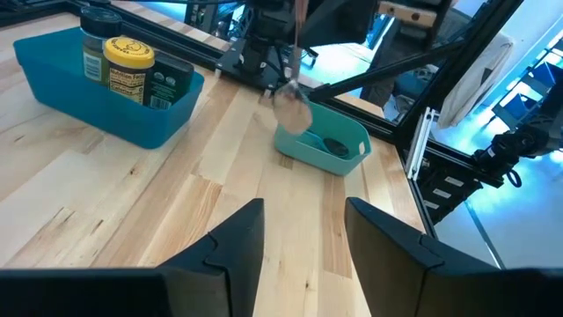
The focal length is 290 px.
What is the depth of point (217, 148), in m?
0.412
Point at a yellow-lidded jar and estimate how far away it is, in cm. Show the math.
Pixel: (129, 55)
Edge pixels: (118, 92), (133, 39)
Size in pixels = √((133 - 118)² + (92 - 39)²) = 55 px
True size ≈ 6.2 cm
Depth = focal length × true size / size in pixels = 290 × 6.2 / 55 = 32.7 cm
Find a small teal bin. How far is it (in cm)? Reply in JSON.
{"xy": [49, 52], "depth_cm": 35.2}
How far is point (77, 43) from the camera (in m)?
0.389
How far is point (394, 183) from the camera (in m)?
0.522
